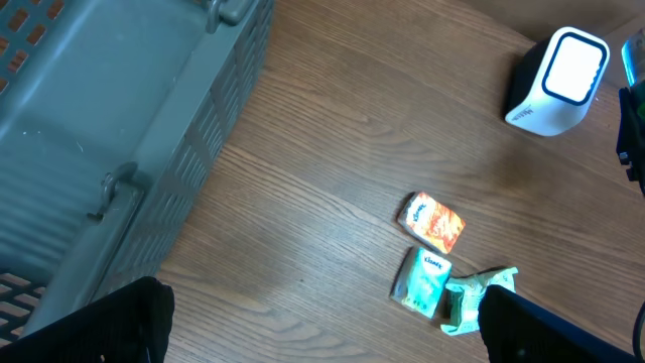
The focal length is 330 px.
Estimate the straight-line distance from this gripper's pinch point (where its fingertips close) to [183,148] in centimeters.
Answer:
17.9

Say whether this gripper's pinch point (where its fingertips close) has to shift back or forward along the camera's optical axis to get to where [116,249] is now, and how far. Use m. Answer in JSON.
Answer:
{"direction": "forward", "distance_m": 0.085}

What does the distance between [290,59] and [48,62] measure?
0.938 ft

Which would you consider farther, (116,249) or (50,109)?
(50,109)

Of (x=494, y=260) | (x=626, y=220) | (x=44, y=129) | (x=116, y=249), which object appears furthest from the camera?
(x=626, y=220)

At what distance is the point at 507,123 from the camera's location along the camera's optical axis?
1.627 feet

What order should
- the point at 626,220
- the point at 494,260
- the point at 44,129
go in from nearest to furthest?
the point at 44,129
the point at 494,260
the point at 626,220

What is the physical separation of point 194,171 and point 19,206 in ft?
0.715

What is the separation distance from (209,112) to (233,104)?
0.289ft

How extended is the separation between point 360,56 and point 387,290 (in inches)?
12.94

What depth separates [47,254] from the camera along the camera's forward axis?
353 millimetres

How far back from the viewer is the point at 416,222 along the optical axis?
42.2 centimetres

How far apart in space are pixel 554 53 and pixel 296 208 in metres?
0.400

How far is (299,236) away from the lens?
0.421 metres

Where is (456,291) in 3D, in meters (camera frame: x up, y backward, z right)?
(-0.135, -0.403, 0.163)

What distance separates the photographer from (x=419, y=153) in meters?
0.465

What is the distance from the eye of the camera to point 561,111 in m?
0.443

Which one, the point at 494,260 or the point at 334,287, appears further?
the point at 494,260

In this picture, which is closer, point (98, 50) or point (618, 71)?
point (98, 50)

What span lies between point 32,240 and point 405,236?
43.6 centimetres

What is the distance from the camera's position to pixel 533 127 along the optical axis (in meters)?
0.484

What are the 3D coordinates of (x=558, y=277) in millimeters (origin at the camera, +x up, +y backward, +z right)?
(-138, -470, 340)

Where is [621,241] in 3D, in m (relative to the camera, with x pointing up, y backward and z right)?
(-0.090, -0.496, 0.455)

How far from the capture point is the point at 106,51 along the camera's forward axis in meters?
0.392

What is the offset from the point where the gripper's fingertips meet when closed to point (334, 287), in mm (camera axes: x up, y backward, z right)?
(-100, -322, 14)

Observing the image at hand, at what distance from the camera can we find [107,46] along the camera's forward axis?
15.49 inches

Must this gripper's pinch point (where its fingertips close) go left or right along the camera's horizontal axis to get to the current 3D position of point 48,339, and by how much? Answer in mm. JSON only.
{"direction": "left", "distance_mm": 49}
